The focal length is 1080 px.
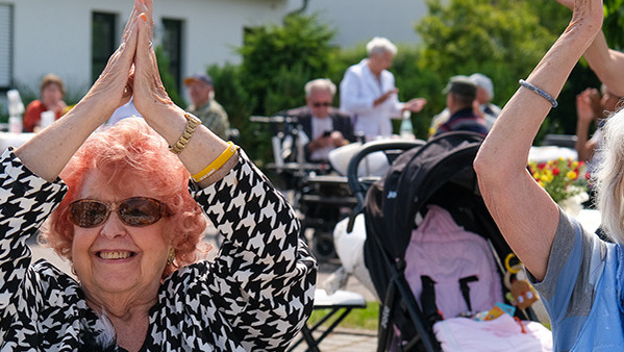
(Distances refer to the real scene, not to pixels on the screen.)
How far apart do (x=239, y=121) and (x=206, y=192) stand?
1786 centimetres

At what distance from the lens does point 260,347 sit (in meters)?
2.92

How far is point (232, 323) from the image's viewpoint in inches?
114

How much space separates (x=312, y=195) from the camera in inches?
424

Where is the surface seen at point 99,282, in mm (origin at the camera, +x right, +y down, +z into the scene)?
(-569, 286, 2885)

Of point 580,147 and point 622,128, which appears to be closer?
point 622,128

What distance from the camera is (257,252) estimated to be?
2.76 meters

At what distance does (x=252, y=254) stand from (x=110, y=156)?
0.48m

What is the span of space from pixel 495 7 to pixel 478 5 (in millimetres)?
1601

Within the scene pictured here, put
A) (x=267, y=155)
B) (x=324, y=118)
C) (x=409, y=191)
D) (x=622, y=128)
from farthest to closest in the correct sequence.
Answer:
(x=267, y=155) > (x=324, y=118) > (x=409, y=191) > (x=622, y=128)

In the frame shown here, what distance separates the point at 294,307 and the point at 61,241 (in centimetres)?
70

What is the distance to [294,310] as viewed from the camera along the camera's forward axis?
9.43ft

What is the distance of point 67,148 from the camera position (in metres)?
2.63

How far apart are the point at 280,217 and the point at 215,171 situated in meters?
0.22

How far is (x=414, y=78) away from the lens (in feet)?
68.9

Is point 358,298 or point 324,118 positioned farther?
point 324,118

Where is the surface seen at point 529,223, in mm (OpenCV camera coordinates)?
(525, 114, 2613)

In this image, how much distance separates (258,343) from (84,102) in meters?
0.79

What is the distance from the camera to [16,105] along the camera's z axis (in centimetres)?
1194

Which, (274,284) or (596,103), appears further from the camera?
(596,103)

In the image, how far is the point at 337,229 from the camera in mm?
5478

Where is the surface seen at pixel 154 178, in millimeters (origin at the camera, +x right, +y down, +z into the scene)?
(-423, 7, 2908)

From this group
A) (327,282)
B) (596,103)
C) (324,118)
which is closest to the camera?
(327,282)
